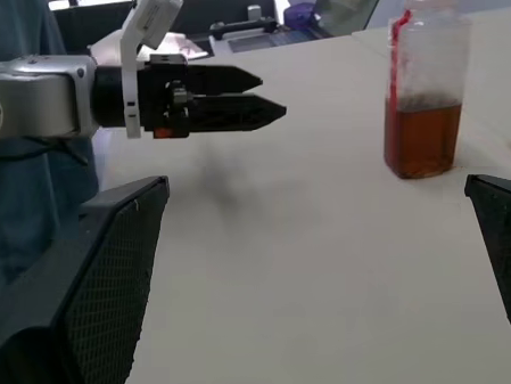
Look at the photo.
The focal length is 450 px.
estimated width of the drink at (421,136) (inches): 2.3
